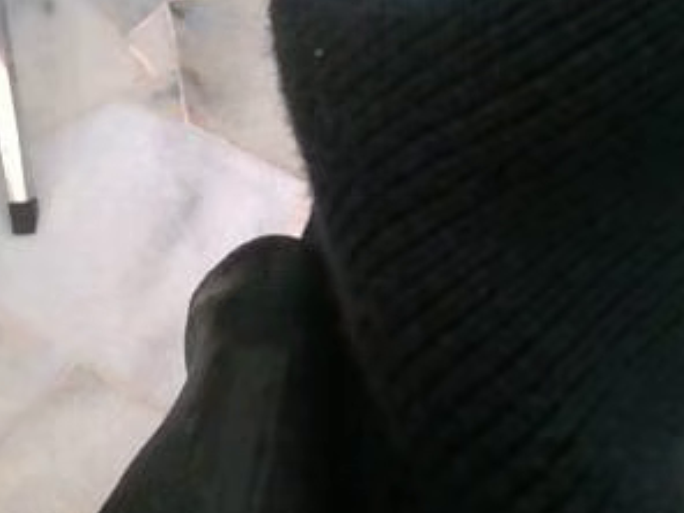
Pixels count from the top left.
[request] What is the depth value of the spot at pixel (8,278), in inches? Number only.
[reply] 35.6
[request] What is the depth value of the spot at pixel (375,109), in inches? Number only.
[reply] 2.3
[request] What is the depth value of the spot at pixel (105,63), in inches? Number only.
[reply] 42.0
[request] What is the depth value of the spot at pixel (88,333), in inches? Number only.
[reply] 34.3
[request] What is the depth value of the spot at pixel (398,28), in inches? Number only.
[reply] 2.3
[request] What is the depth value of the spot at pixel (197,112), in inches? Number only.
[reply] 40.3
